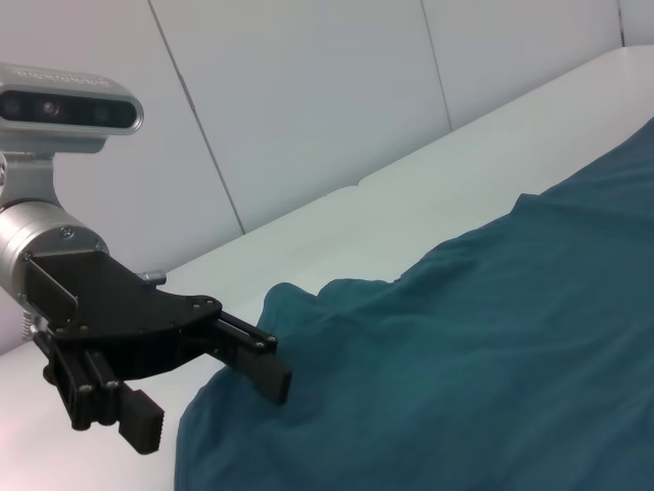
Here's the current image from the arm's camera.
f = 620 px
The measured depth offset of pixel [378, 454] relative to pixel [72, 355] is eight centimetres.
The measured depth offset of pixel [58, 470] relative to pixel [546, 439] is sixteen centimetres.
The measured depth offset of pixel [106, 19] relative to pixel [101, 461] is twenty-six centimetres.
